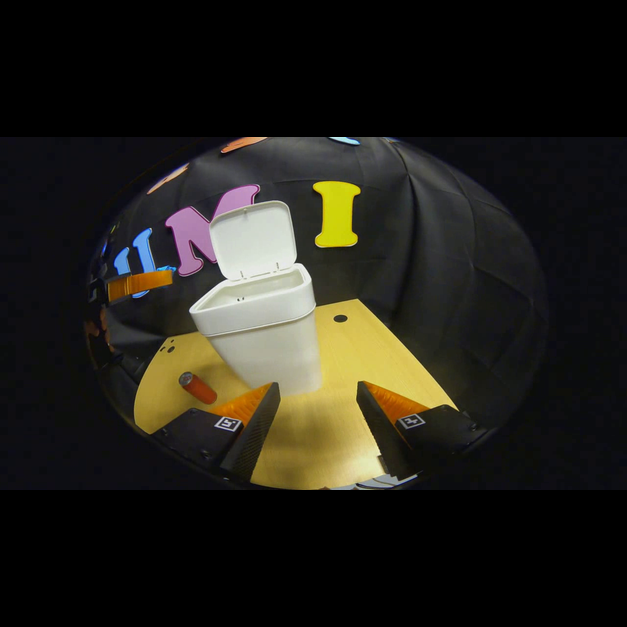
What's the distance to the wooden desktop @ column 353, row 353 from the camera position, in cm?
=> 45.1 centimeters.
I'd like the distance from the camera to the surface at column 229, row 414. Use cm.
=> 7.8 centimeters.
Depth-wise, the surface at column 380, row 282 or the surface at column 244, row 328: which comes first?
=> The surface at column 244, row 328.
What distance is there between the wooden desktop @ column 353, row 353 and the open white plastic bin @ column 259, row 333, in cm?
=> 31.7 centimeters.
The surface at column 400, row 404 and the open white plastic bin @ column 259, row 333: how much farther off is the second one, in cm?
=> 13.3 centimeters.
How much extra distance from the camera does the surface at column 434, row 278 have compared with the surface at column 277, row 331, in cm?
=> 23.8 centimeters.
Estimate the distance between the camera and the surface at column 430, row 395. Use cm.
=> 26.1 centimeters.
